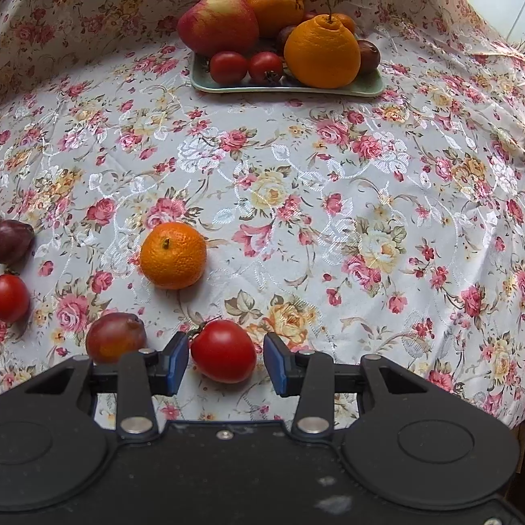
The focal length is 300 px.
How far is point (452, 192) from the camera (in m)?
0.19
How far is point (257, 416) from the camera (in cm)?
15.9
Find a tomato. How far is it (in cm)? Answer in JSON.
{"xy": [223, 352], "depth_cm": 13.1}
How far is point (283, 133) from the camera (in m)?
0.21
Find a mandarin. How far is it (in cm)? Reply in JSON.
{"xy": [174, 250], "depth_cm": 16.2}
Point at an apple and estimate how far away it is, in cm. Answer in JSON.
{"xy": [215, 26], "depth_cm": 19.6}
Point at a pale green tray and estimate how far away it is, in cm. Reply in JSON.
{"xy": [370, 84], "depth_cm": 22.3}
